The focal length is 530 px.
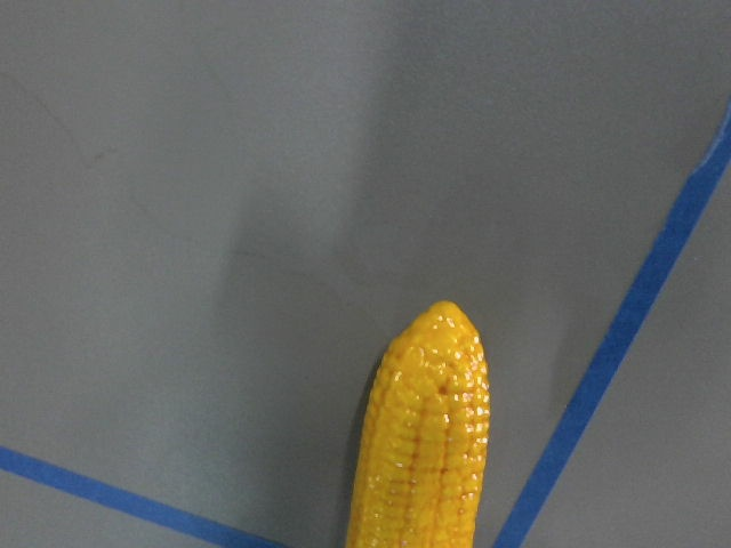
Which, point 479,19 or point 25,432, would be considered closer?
point 479,19

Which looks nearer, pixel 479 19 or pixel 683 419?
pixel 479 19

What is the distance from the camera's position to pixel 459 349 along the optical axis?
15.9cm

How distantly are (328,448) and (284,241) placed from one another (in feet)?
0.266

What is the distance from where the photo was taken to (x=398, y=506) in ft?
0.535

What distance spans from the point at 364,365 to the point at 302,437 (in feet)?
0.126

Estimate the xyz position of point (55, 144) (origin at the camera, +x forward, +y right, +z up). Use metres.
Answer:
(0.178, -0.105, 0.043)

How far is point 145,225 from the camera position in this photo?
183 mm

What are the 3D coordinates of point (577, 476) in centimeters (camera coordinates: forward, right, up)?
(19.8, 8.0, -7.7)

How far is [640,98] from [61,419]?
0.772ft

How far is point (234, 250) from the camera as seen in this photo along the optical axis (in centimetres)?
18.4

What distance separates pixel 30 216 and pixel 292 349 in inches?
4.05

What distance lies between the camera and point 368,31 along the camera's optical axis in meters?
0.165

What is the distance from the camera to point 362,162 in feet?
0.573

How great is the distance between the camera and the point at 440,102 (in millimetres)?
169

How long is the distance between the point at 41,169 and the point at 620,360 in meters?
0.212

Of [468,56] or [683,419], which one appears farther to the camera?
[683,419]

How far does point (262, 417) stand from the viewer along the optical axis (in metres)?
0.199

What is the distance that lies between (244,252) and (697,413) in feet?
0.564

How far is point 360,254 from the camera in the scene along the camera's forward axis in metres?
0.182

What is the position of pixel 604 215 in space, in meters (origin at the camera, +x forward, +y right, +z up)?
(0.175, 0.079, 0.019)
